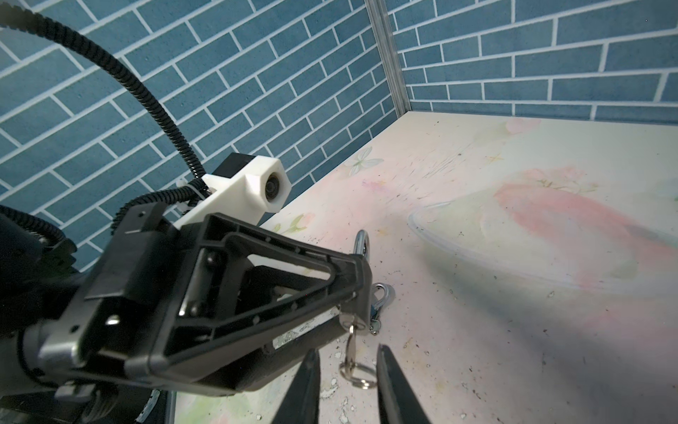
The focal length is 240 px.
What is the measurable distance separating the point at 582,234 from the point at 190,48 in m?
0.673

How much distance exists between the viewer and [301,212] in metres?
0.545

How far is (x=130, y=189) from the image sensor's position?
492mm

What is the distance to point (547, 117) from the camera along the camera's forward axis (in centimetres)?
43.8

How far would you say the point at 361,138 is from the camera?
2.342 ft

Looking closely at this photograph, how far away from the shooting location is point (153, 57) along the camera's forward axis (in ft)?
1.443

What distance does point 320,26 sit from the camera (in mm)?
555

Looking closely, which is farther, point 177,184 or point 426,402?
point 177,184

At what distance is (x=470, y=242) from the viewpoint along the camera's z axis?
1.009ft

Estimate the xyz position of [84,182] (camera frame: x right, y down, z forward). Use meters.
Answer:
(-0.499, -0.072, 0.456)

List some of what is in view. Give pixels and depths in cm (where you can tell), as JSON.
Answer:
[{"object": "padlock", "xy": [353, 323], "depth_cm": 12.1}, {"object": "key ring", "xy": [357, 371]}]

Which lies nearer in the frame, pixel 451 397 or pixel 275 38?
pixel 451 397

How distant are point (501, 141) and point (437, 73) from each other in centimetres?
26.2

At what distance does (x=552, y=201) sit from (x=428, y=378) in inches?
10.00

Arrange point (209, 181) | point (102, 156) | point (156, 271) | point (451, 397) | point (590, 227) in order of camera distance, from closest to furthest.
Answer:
point (156, 271) < point (209, 181) < point (451, 397) < point (590, 227) < point (102, 156)

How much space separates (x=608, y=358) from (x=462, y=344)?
0.104 m

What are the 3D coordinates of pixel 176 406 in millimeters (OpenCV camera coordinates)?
(-235, 238, 329)

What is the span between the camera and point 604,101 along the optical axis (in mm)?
364
